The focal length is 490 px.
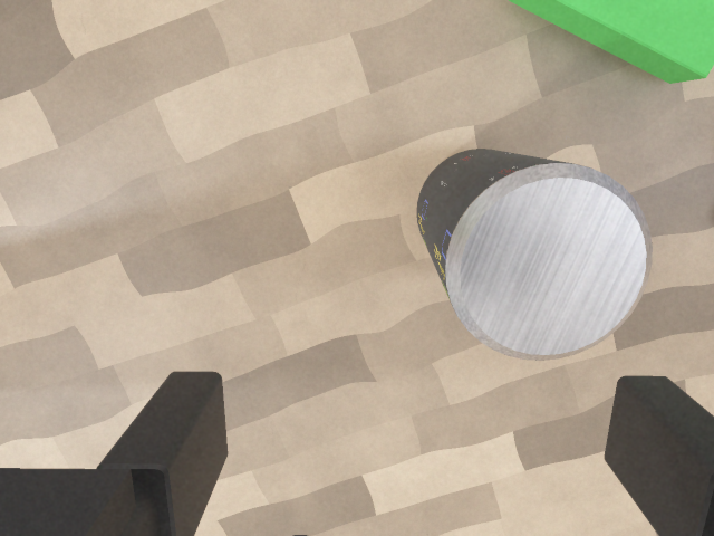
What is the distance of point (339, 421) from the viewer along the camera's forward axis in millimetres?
309

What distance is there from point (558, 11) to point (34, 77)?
26.6cm

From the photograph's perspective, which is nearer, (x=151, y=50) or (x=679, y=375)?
(x=151, y=50)

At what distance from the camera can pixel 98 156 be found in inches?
10.59

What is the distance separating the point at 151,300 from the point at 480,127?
21.2 centimetres

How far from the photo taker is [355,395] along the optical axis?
304 millimetres

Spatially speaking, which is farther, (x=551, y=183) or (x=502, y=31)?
(x=502, y=31)

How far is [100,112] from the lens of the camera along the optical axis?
0.861 ft

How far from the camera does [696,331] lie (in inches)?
11.18

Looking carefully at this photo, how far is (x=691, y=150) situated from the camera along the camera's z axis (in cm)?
25.6

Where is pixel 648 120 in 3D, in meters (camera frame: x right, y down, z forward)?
(0.154, -0.078, 0.253)

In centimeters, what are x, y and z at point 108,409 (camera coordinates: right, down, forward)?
(-15.7, 9.0, 31.2)

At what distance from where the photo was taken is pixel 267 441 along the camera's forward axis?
12.40 inches

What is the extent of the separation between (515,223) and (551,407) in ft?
0.645

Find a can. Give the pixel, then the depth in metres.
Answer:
(534, 250), 0.150 metres

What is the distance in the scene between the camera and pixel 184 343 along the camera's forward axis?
0.298 meters

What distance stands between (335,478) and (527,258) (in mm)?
231
